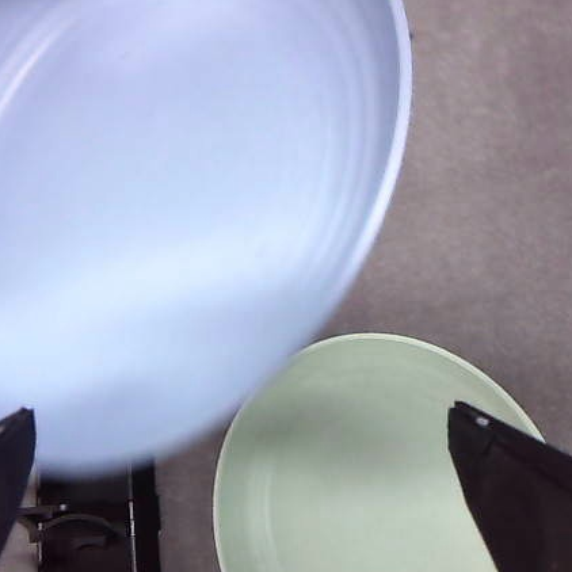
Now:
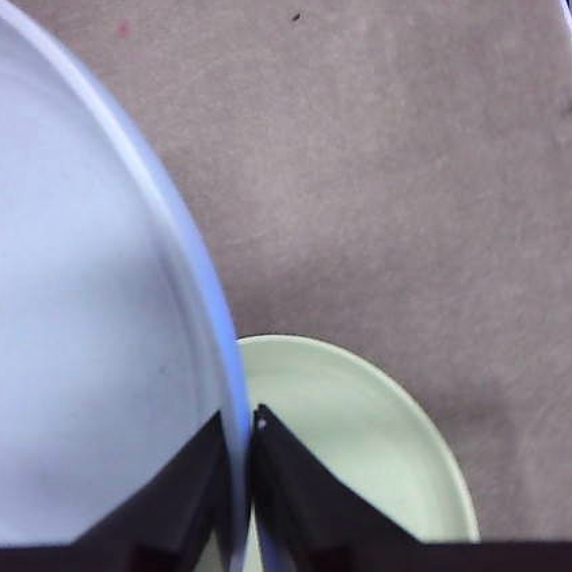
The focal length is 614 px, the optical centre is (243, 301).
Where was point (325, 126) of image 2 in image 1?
[434, 138]
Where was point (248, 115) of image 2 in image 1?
hidden
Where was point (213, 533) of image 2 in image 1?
on the gripper
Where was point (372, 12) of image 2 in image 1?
[485, 32]
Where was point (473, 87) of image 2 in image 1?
out of view
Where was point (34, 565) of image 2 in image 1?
on the gripper
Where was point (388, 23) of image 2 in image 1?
[501, 42]
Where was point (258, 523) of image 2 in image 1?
on the gripper
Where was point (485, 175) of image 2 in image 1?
out of view
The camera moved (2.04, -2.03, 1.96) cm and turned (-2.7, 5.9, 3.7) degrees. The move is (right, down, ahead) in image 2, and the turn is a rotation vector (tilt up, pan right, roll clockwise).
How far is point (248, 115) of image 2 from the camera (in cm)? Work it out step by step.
Match in image 1: hidden, so can't triangulate
Depth by eye ≈ 36.6 cm
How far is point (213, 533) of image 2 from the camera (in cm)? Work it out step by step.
Match in image 1: it moves with the camera, so can't triangulate
Depth by eye ≈ 9.9 cm
